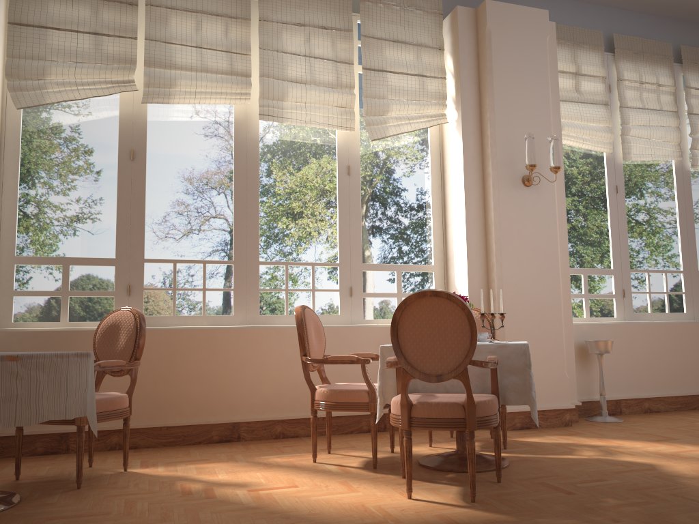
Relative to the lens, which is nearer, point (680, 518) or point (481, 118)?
point (680, 518)

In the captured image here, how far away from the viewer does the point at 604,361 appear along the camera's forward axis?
5.33 m

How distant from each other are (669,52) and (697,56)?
372 mm

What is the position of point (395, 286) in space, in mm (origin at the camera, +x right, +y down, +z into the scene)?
(378, 139, 4972)

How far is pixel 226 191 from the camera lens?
15.2 ft

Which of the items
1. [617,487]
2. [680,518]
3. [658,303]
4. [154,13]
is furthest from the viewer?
[658,303]

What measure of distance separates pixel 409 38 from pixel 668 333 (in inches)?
140

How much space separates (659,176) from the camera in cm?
597

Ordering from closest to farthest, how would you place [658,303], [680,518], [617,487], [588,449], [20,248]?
[680,518], [617,487], [588,449], [20,248], [658,303]

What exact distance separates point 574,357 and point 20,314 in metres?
4.21

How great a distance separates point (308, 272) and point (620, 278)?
9.87 feet

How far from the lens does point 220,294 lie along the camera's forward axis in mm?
4528

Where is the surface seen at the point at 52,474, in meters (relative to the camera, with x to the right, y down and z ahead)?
(-1.64, 1.13, 3.34)

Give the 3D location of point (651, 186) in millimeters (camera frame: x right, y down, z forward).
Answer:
(2955, -810, 5922)

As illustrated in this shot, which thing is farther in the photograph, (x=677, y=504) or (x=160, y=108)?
(x=160, y=108)

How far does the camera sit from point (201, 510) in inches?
102

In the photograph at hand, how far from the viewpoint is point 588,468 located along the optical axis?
10.7ft

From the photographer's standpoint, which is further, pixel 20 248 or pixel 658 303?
pixel 658 303

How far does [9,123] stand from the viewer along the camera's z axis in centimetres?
420

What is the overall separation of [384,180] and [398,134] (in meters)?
0.40

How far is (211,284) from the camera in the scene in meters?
4.52

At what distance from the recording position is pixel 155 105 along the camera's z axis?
453 centimetres

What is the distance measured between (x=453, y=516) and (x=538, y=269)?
2797 millimetres
